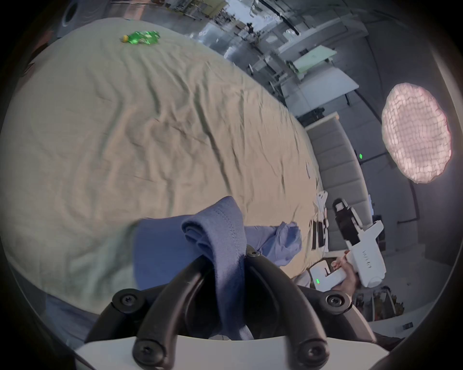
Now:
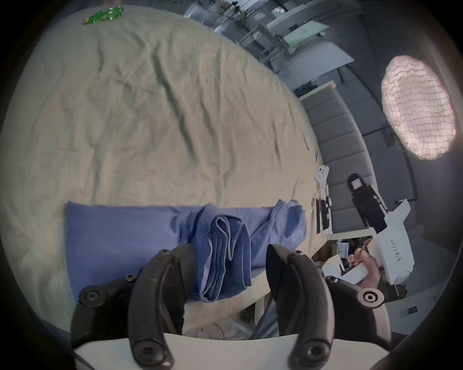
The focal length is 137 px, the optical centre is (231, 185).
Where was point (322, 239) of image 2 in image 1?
[318, 255]
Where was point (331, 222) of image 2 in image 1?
[328, 241]
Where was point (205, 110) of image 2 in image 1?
[235, 156]
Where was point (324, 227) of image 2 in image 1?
[320, 245]
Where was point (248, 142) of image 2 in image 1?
[262, 178]
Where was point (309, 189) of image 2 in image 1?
[306, 213]
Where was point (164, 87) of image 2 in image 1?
[208, 137]
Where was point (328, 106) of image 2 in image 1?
[331, 136]
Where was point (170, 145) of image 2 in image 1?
[216, 183]
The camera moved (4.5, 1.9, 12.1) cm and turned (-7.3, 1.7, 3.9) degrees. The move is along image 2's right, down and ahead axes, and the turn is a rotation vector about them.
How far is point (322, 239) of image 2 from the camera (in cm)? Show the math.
Same point in image 1: (318, 255)
Lens distortion: too large to triangulate
Estimated depth ≈ 55.5 cm
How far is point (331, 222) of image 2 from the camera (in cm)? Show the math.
Same point in image 1: (328, 241)
Lens distortion: too large to triangulate
Estimated depth ≈ 71.4 cm
